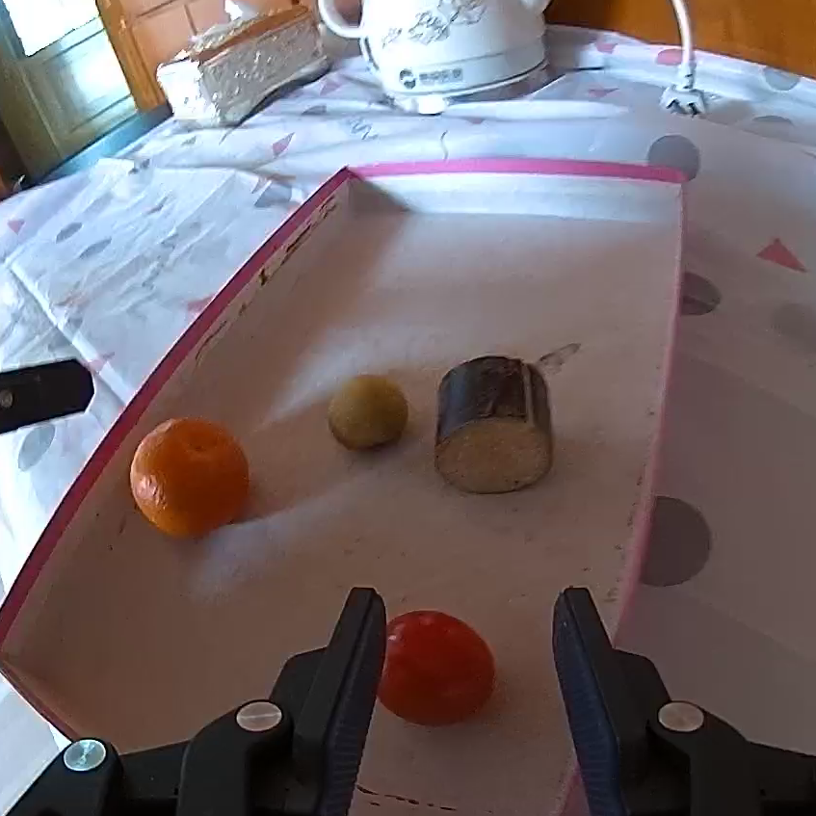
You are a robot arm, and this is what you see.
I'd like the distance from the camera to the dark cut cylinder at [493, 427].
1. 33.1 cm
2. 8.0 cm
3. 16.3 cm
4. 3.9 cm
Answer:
3.
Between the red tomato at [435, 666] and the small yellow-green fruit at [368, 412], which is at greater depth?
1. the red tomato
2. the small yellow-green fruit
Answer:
2.
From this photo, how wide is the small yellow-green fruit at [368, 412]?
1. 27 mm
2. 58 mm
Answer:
1.
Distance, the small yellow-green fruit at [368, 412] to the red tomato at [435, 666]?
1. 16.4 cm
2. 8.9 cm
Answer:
2.
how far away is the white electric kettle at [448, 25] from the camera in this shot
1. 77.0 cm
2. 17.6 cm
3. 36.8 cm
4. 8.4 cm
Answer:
3.
